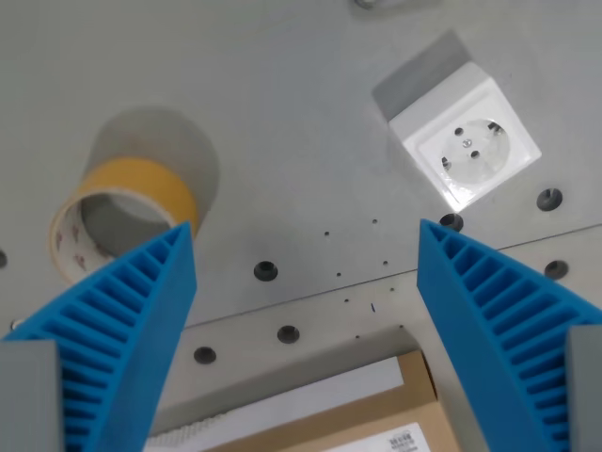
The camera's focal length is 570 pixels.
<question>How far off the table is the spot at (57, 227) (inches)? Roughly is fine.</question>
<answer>2</answer>
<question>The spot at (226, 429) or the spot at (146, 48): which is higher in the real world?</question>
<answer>spot at (226, 429)</answer>
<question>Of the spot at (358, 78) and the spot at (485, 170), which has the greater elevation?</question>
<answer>spot at (485, 170)</answer>
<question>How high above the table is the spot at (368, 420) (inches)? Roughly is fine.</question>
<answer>2</answer>
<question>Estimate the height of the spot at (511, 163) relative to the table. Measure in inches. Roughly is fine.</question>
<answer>2</answer>
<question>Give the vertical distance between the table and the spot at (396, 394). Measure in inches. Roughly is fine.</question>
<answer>2</answer>
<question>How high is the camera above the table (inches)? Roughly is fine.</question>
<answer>15</answer>
